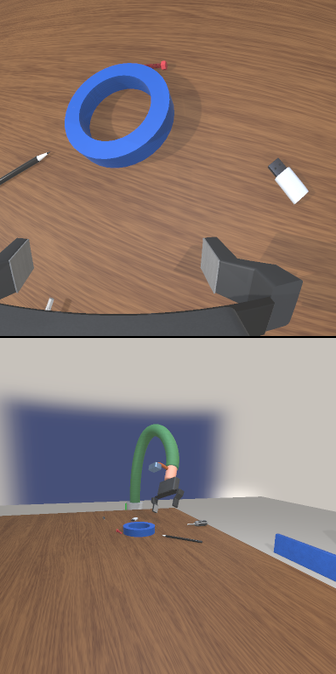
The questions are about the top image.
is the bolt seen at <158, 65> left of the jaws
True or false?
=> false
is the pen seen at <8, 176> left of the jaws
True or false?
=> true
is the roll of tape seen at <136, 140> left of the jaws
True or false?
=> false
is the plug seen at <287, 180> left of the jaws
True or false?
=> false
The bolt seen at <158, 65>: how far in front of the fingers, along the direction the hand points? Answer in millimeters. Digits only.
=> 134
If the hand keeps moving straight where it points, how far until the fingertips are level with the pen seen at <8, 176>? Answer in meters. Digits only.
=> 0.136
